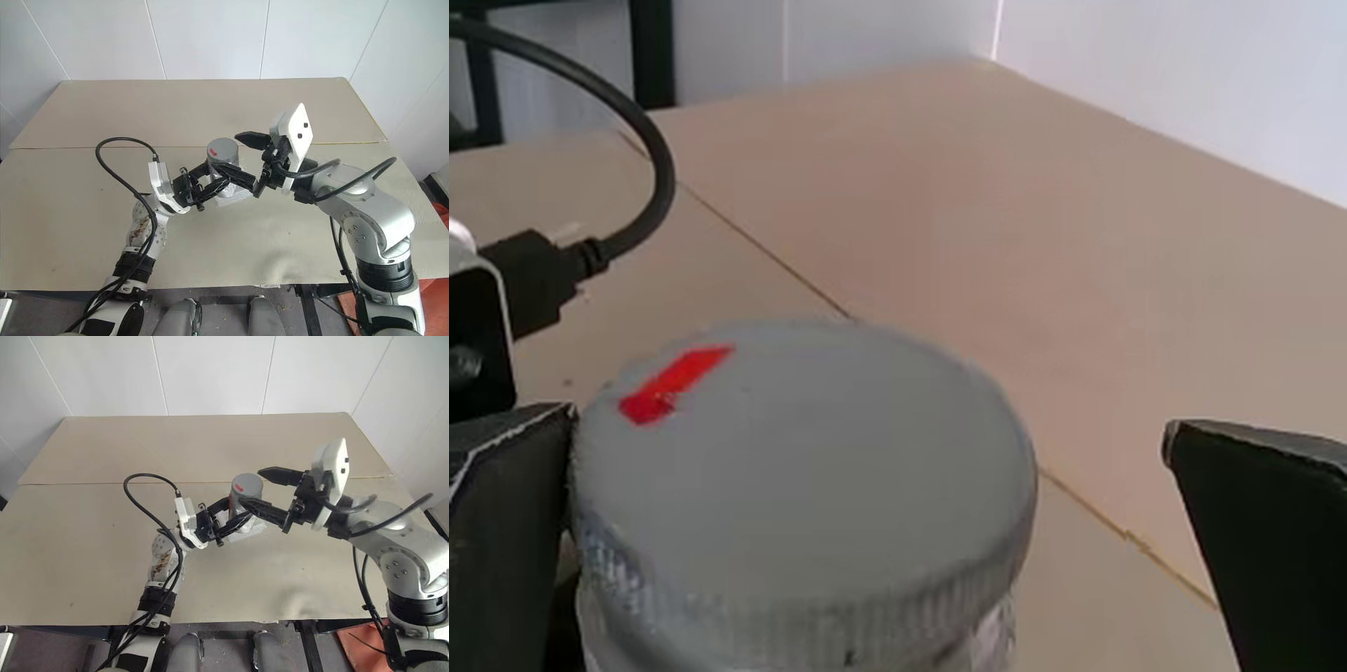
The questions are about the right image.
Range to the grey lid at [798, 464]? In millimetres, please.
94 mm
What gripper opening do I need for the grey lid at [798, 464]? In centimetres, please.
4.3 cm
